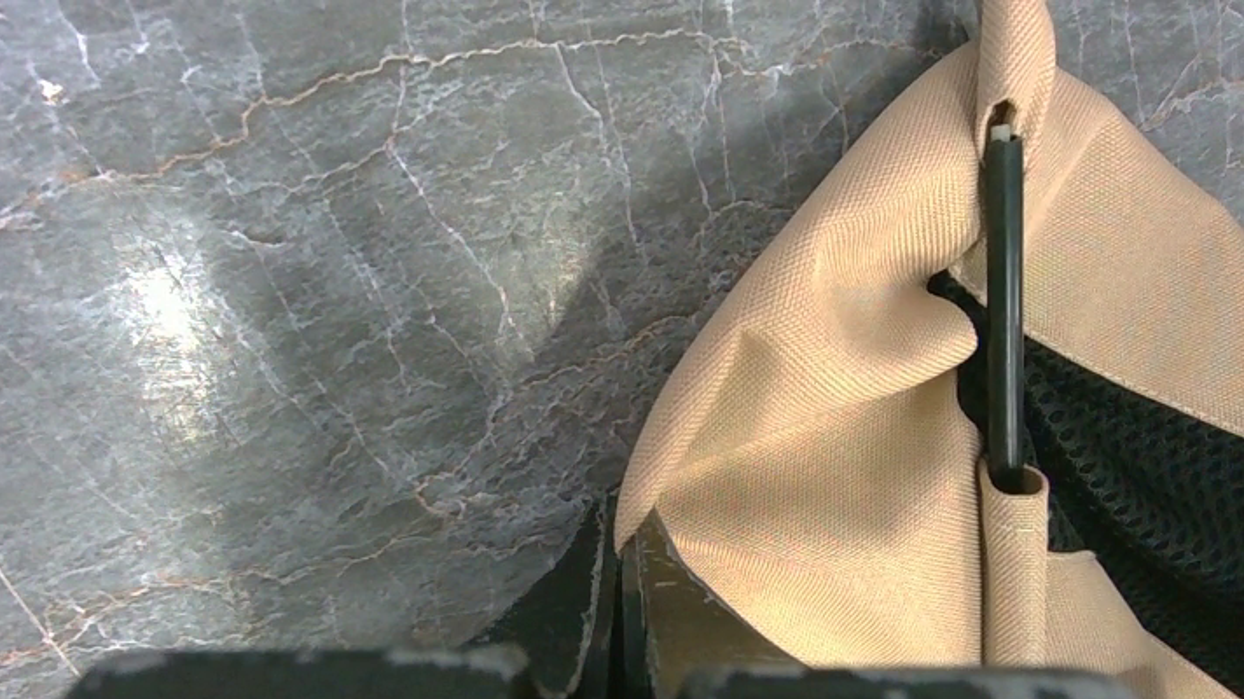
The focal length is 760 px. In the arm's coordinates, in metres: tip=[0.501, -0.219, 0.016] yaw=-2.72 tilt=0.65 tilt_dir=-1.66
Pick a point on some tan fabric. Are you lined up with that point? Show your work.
Tan fabric: pixel (806, 455)
Going straight down, the gripper lands at: (614, 507)
Error right in the picture ≈ 0.037 m
Error up in the picture ≈ 0.011 m
Picture right, in the arm's axes = (cos(yaw), sin(yaw)) = (cos(-2.72), sin(-2.72)) = (-0.912, -0.409)
Picture up, in the arm's axes = (-sin(yaw), cos(yaw)) = (0.409, -0.912)
Move = error right * picture right + error up * picture up = 0.037 * (-0.912, -0.409) + 0.011 * (0.409, -0.912) = (-0.029, -0.025) m
New position = tip + move = (0.501, -0.219) + (-0.029, -0.025) = (0.472, -0.244) m
Distance to move = sqrt((-0.029)^2 + (-0.025)^2) = 0.038 m
Lined up (within 0.02 m)? 0.038 >= 0.02, so no
